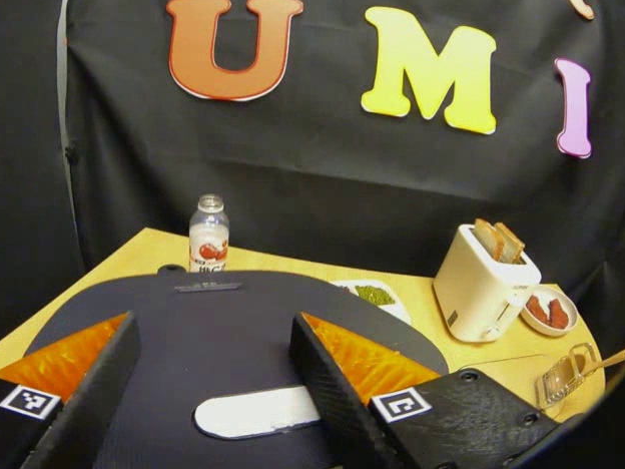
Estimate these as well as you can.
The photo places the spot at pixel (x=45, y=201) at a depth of 23.0in.
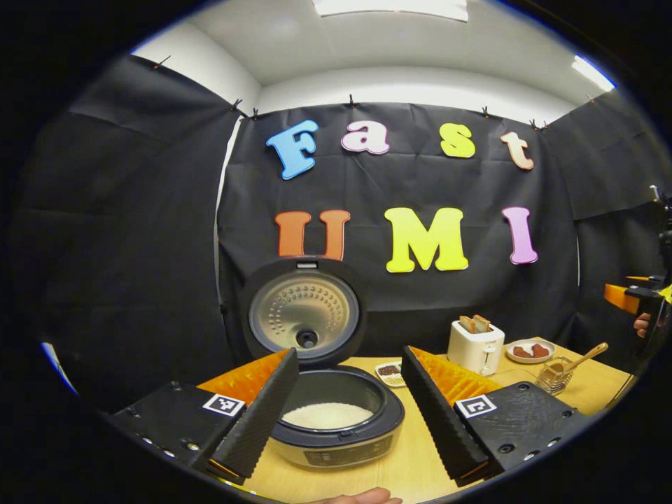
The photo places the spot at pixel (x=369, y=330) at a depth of 32.0in.
